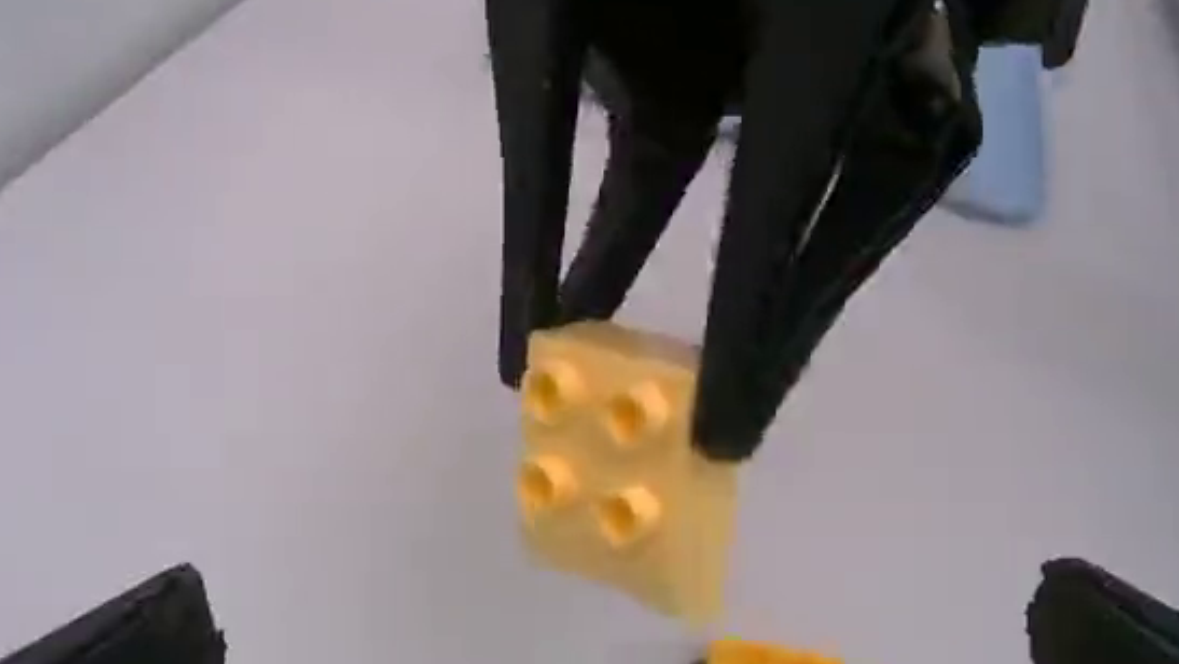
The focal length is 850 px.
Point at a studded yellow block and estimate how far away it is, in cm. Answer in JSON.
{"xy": [621, 464], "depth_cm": 13.1}
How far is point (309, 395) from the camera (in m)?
0.370
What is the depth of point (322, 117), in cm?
49.5
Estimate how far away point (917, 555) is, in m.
0.362
